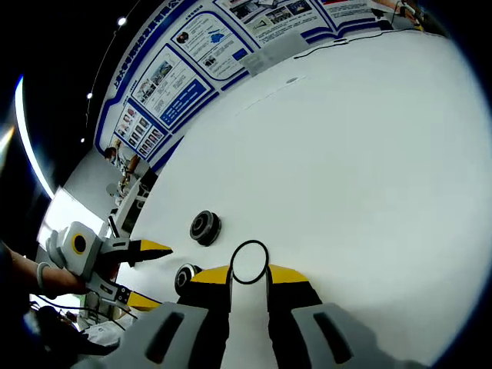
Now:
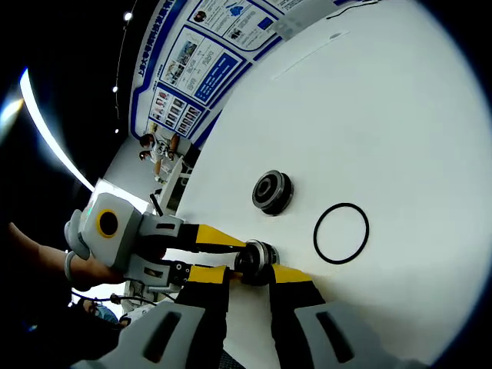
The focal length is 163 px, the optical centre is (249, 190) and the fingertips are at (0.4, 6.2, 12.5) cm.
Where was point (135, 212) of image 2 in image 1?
[97, 238]
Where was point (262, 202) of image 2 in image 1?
[196, 235]
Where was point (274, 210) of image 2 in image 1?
[204, 242]
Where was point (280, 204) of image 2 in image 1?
[209, 238]
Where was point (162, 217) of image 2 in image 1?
[117, 239]
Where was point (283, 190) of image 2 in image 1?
[211, 226]
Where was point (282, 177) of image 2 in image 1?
[212, 216]
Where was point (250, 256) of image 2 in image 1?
[185, 275]
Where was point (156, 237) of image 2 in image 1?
[112, 253]
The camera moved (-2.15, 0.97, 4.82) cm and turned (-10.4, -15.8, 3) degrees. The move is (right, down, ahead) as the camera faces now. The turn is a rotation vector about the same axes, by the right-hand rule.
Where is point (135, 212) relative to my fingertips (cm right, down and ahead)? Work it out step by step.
Same point in image 1: (97, 238)
Lens distortion: too large to triangulate
Estimated depth ≈ 15.1 cm
Right of the camera ≈ -12.8 cm
Down from the camera ≈ 2.5 cm
Offset = (right, down, depth) − fingertips = (-12.8, 2.5, 15.1) − (0.4, 6.2, 12.5) = (-13.2, -3.7, 2.6) cm
Between the fingers? no
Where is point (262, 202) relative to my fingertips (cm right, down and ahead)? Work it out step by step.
Same point in image 1: (196, 235)
Lens distortion: too large to triangulate
Estimated depth ≈ 15.5 cm
Right of the camera = (x − centre x) × depth / focal length = (262 − 249) × 15.5 / 163 = 1.2 cm
Down from the camera = (y − centre y) × depth / focal length = (202 − 190) × 15.5 / 163 = 1.1 cm
Offset = (right, down, depth) − fingertips = (1.2, 1.1, 15.5) − (0.4, 6.2, 12.5) = (0.8, -5.1, 3.0) cm
Between the fingers? no
